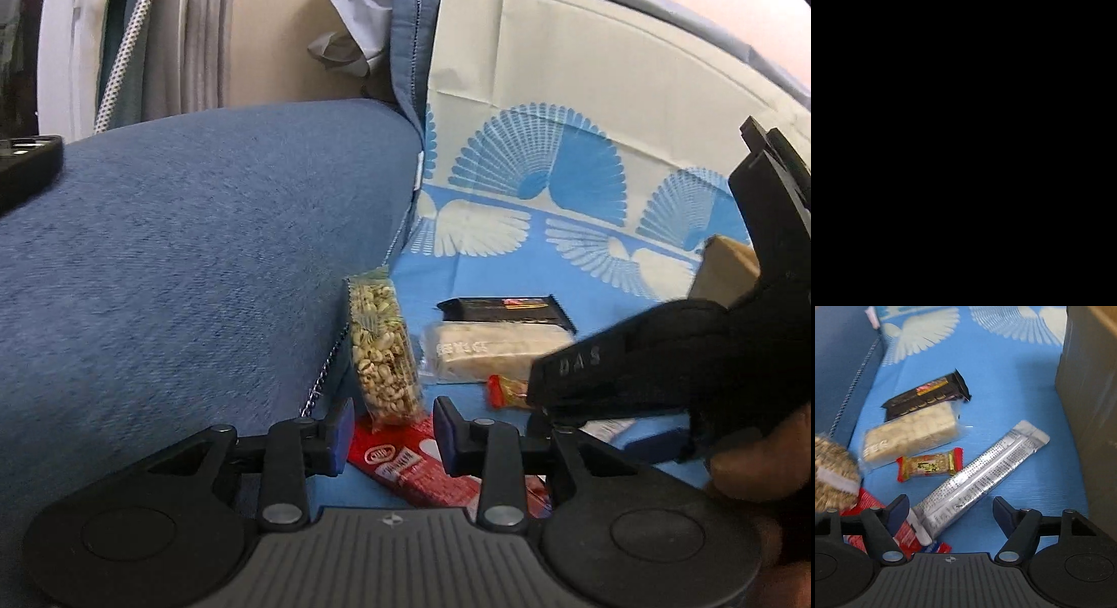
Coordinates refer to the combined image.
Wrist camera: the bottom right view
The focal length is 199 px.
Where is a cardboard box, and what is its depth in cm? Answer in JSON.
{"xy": [1111, 403], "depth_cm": 10.2}
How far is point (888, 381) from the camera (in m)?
0.302
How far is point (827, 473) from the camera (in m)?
0.168
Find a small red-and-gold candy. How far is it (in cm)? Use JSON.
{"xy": [930, 466], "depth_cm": 19.6}
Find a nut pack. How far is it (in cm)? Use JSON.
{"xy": [825, 476], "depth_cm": 16.4}
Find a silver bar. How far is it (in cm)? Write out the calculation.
Location: (979, 476)
Endpoints: (970, 463), (991, 489)
Apparent size = sqrt((991 - 970)^2 + (489 - 463)^2) = 33 px
Physical size ≈ 3.2 cm
Distance from the camera = focal length * physical size / apparent size = 199 * 3.2 / 33 = 19.3 cm
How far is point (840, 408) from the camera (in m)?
0.243
